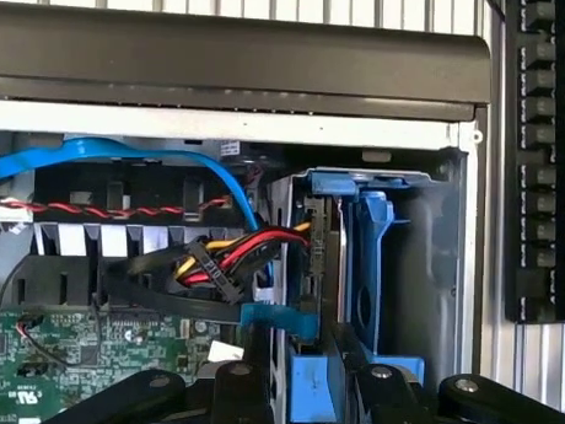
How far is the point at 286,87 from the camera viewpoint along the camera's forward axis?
0.177 m

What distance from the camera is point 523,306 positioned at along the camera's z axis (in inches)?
13.93

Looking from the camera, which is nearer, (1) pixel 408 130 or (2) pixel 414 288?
(1) pixel 408 130

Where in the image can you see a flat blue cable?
(90, 150)

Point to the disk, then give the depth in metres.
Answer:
(316, 393), 0.196 metres

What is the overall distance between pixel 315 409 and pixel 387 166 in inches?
4.04

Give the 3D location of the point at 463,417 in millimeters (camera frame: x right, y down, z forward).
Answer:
(38, 43, 102)

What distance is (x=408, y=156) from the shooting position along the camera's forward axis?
0.197 m

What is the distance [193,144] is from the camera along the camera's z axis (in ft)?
0.688

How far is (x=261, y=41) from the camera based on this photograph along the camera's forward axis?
0.583 feet

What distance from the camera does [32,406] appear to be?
0.311 meters

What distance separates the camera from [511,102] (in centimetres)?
36.1

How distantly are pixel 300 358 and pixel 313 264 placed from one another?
39 millimetres

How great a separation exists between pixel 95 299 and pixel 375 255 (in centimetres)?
14.3

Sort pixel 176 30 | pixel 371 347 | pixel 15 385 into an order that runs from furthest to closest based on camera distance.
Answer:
1. pixel 15 385
2. pixel 371 347
3. pixel 176 30

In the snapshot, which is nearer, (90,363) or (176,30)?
(176,30)

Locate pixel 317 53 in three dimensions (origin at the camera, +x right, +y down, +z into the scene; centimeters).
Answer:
(1.3, -5.9, 18.0)

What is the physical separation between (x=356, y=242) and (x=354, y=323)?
4.0 cm

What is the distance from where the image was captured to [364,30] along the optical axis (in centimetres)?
18.8
